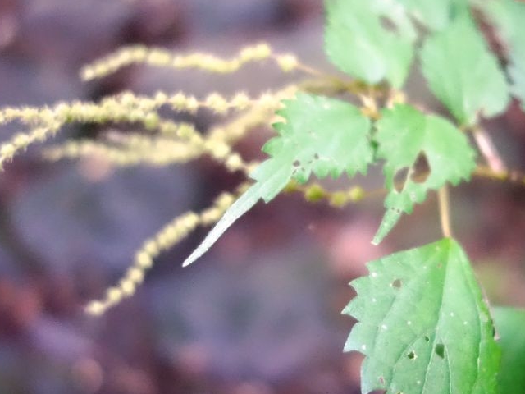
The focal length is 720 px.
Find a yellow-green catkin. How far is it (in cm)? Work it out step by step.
Pixel: (184, 61)
Endpoints: (79, 71), (296, 59)
Size in pixels = √((296 - 79)² + (71 - 59)²) = 217 px
Physical size ≈ 6.7 cm
Distance = focal length × physical size / size in pixels = 720 × 6.7 / 217 = 22.2 cm
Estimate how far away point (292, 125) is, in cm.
20.5
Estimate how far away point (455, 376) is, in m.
0.20
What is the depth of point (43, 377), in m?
0.40
